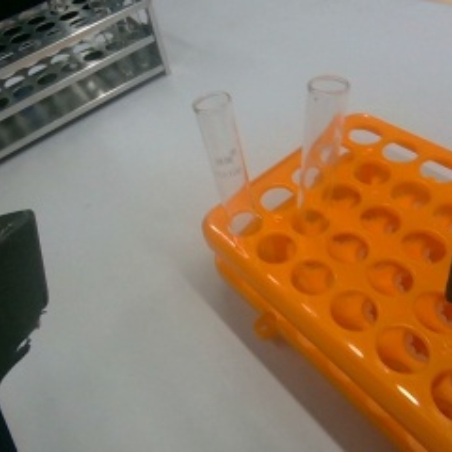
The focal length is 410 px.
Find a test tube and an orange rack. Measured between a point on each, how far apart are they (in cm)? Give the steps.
Test tube: pixel (211, 106), depth ≈ 16.2 cm
Orange rack: pixel (338, 268), depth ≈ 17.6 cm
Gap across the image ≈ 8.5 cm
Depth gap = 17.6 − 16.2 = 1.4 cm
Total distance = √(gap across the image² + depth gap²) = √(8.5² + 1.4²) = 8.6 cm
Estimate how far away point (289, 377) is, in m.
0.20
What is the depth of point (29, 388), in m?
0.22
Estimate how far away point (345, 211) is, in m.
0.20
